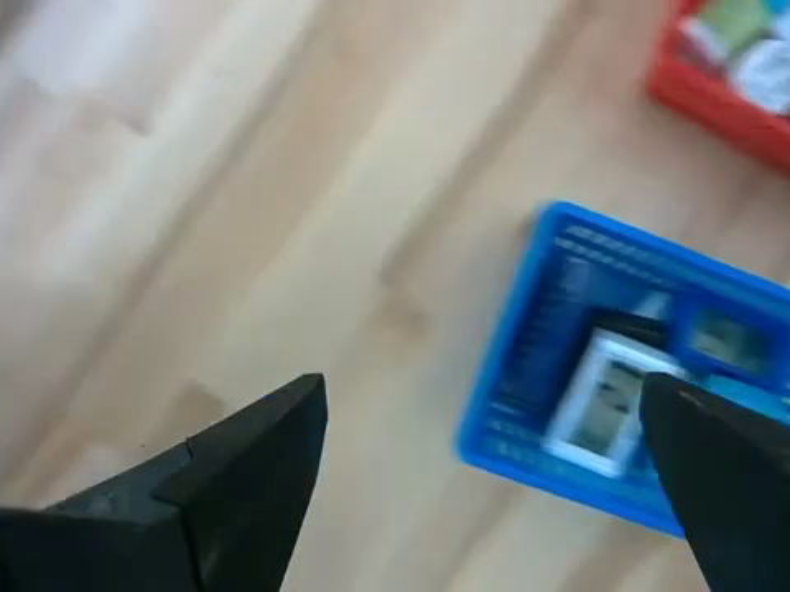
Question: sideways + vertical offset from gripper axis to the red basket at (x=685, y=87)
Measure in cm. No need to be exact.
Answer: It's 10 centimeters right and 6 centimeters up in the gripper's frame.

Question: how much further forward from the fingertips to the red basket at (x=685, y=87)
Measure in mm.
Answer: About 159 millimeters along the axis.

